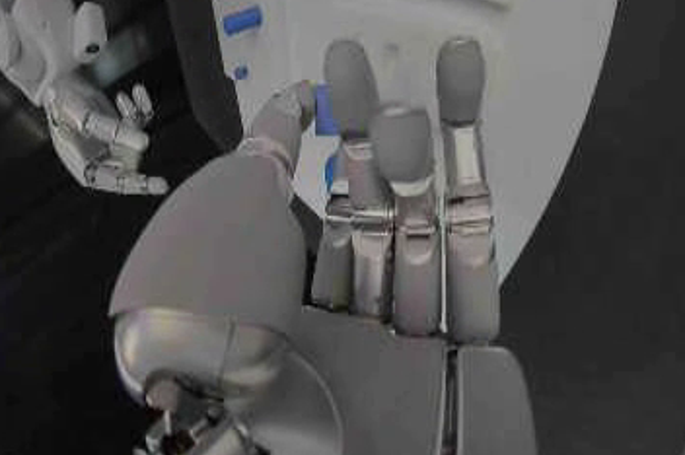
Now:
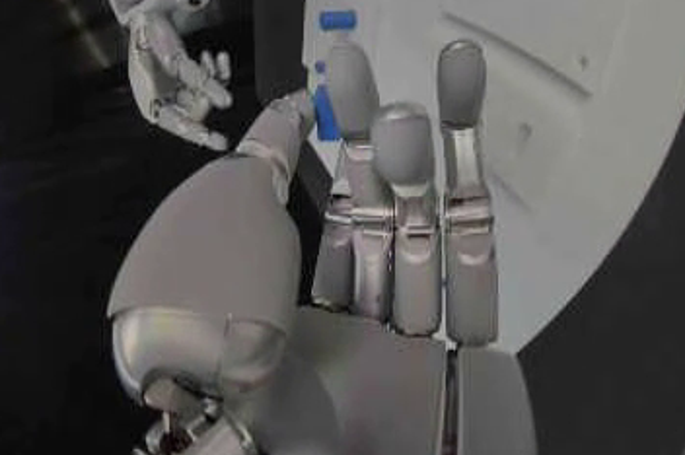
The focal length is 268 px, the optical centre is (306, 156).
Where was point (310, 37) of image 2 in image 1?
[223, 46]
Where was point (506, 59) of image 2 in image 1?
[409, 0]
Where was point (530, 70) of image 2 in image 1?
[437, 4]
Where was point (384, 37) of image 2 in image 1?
[290, 22]
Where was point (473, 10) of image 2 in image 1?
out of view
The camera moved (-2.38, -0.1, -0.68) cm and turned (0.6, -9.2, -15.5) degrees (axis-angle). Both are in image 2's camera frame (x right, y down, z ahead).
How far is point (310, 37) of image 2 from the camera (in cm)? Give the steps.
In image 1: (223, 46)
Lens distortion: too large to triangulate
Depth ~ 34.7 cm
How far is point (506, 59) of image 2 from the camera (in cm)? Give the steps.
In image 1: (409, 0)
Lens distortion: too large to triangulate
Depth ~ 12.9 cm
